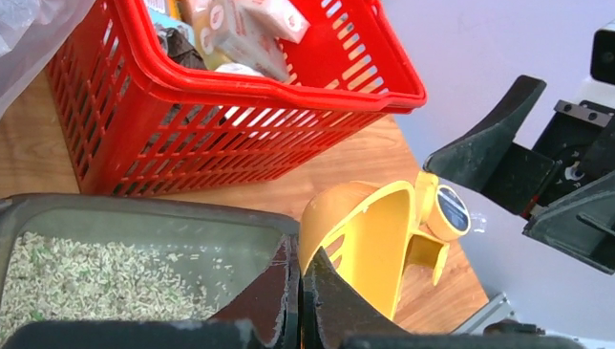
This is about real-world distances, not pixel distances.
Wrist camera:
Measure the spot at pixel (245,179) to the spot at pixel (286,314), straight line.
Answer: 441 millimeters
How far is the spot at pixel (35,119) located from the spot at pixel (605,126)?
Answer: 499 millimeters
Quick one: the spot at pixel (35,119) or the spot at pixel (245,179), which is farther out from the camera?
Answer: the spot at pixel (245,179)
Need the farther of the spot at pixel (286,314) and the spot at pixel (90,236) from the camera.
Answer: the spot at pixel (90,236)
